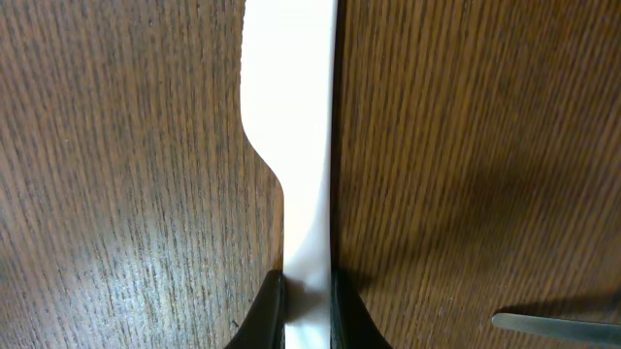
distance camera to the point at (x=544, y=247): 94 mm
depth of the point at (x=402, y=160): 84 mm
measured depth of the point at (x=141, y=109): 80 mm
the point at (x=510, y=188) range from camera: 87 mm
depth reading for the point at (x=143, y=43): 75 mm
the point at (x=347, y=99) range from camera: 79 mm
range the point at (x=402, y=160) to the point at (x=141, y=109): 69 mm
the point at (x=226, y=229) z-depth: 91 mm
